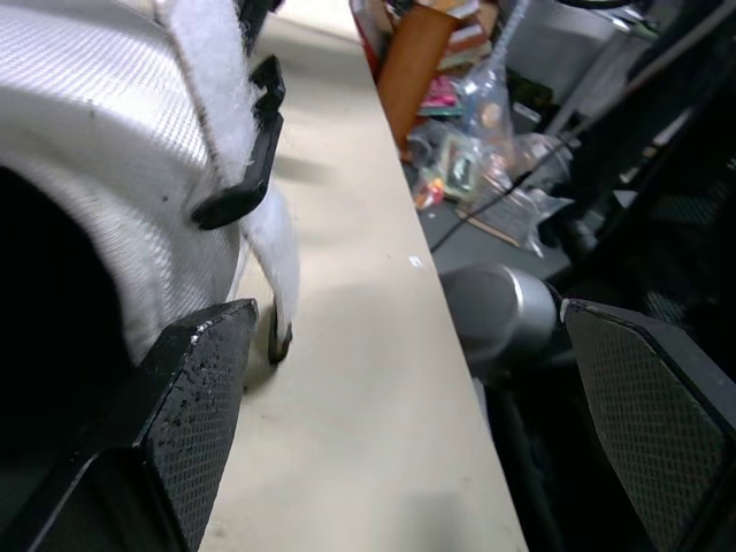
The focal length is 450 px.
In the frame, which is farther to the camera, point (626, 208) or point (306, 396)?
point (626, 208)

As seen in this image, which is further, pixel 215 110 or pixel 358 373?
pixel 358 373

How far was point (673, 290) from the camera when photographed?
1.226 ft

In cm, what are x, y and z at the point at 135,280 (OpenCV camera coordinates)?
(-4.2, 0.0, 8.0)

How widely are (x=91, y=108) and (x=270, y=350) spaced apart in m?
0.079

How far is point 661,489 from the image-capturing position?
6.8cm

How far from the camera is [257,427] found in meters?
0.118

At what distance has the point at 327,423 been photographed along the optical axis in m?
0.126

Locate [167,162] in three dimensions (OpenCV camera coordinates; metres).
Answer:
(-0.036, -0.020, 0.078)

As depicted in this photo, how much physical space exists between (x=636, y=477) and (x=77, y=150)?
10.8 centimetres

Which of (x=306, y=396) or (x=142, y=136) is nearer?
(x=142, y=136)

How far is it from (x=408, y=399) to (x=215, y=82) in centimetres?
10.3

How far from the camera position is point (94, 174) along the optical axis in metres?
0.075

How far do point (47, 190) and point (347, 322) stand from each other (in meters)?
0.095

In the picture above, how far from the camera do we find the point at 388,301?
0.165 metres

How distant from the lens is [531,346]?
1.098ft

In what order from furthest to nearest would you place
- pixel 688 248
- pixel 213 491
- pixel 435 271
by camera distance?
pixel 688 248 > pixel 435 271 > pixel 213 491

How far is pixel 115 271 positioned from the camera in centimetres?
7.8

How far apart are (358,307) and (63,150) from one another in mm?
102

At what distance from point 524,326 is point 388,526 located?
0.794ft

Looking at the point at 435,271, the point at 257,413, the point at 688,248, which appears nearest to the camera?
the point at 257,413

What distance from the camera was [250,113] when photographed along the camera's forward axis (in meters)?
0.095

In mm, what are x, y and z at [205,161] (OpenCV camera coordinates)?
(-30, -21, 82)
